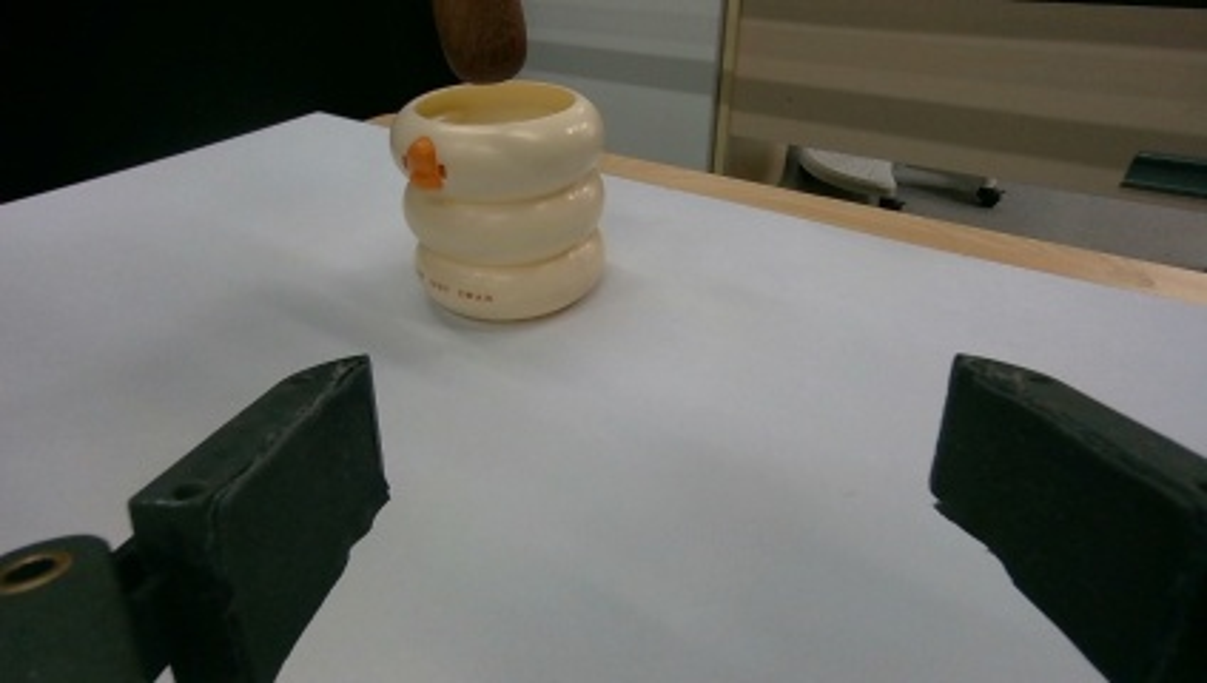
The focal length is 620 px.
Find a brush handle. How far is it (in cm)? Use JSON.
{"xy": [479, 32], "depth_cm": 21.1}
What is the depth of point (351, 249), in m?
0.387
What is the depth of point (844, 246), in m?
0.384
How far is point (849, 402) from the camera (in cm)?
26.5
